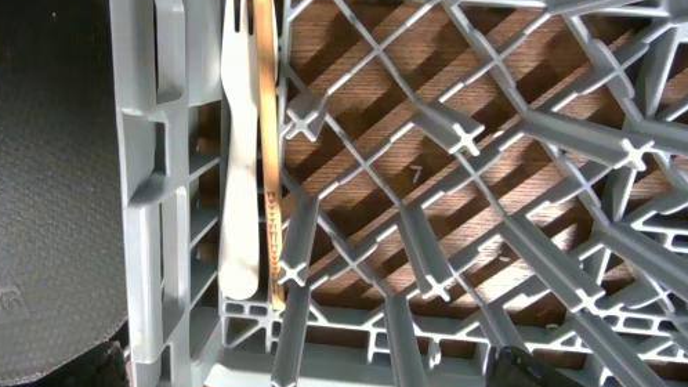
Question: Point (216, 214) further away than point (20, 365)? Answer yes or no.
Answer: no

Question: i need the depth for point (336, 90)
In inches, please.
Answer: About 9.4 inches.

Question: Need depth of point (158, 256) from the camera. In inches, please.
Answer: The depth is 6.4 inches.

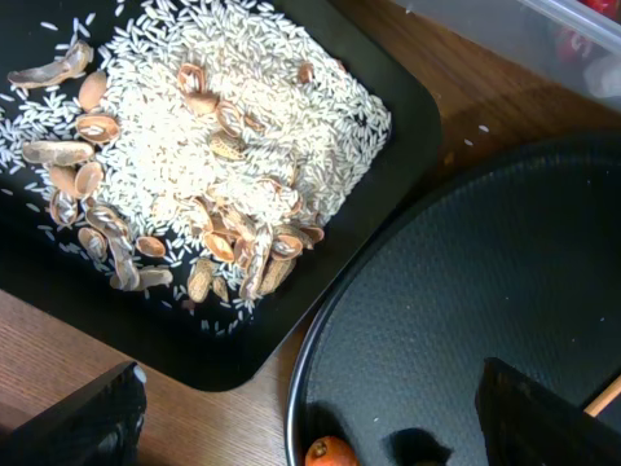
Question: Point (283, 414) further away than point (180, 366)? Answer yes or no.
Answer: yes

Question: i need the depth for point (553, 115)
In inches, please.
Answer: About 9.7 inches.

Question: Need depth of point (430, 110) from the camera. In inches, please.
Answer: The depth is 7.6 inches.

